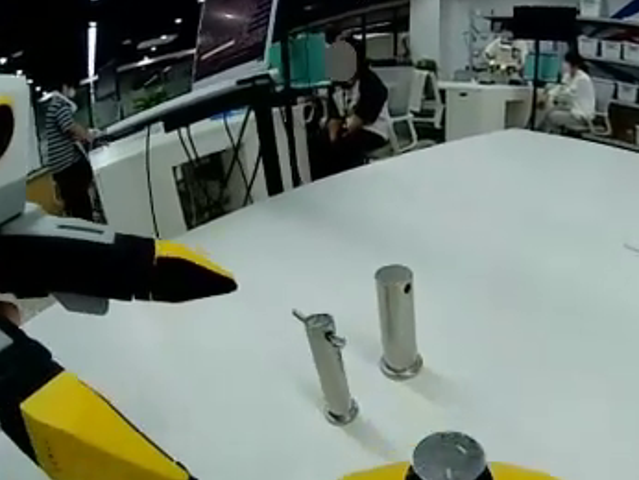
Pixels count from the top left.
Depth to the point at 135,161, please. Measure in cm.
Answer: about 169.9 centimetres
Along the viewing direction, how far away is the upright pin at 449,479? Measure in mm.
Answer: about 82 millimetres
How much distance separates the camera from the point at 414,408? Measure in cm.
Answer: about 18.7 centimetres
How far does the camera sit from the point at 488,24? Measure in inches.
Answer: about 181.2 inches
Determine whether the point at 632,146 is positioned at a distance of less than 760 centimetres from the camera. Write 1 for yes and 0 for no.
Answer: 1
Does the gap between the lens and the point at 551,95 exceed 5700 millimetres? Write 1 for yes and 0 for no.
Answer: 0
